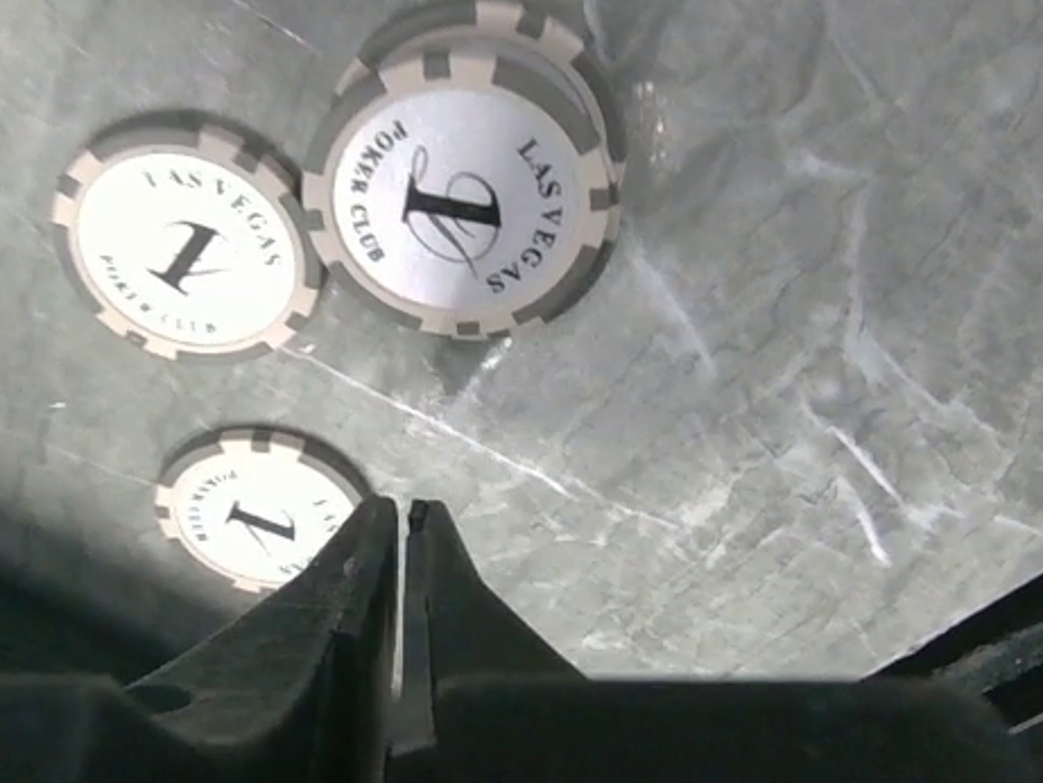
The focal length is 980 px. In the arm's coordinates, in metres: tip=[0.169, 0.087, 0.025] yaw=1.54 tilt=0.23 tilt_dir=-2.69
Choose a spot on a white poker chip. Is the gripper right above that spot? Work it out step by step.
White poker chip: at (191, 261)
Spot straight below the gripper: (418, 429)
Gap right in the picture ≈ -0.033 m
Gap up in the picture ≈ 0.033 m
Picture right, in the arm's axes = (cos(yaw), sin(yaw)) = (cos(1.54), sin(1.54)) = (0.031, 1.000)
Picture up, in the arm's axes = (-sin(yaw), cos(yaw)) = (-1.000, 0.031)
Move = gap right · picture right + gap up · picture up = -0.033 · (0.031, 1.000) + 0.033 · (-1.000, 0.031) = (-0.034, -0.032) m
New position = tip + move = (0.169, 0.087) + (-0.034, -0.032) = (0.135, 0.055) m
Distance to move = √((-0.034)² + (-0.032)²) = 0.047 m
Lined up (within 0.02 m)? 0.047 ≥ 0.02, so no
